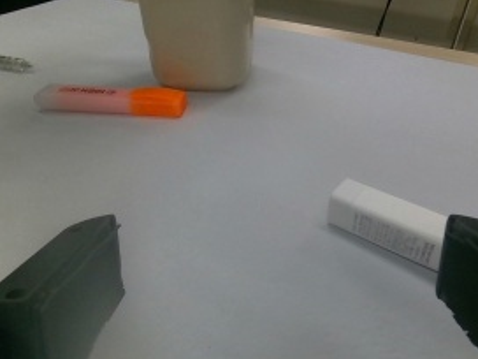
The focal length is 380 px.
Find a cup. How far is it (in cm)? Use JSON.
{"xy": [197, 27], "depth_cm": 27.6}
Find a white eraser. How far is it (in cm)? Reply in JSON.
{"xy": [398, 224], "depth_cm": 17.4}
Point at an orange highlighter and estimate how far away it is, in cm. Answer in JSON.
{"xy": [143, 101], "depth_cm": 28.8}
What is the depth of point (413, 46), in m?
0.46
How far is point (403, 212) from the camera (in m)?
0.18
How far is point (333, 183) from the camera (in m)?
0.23
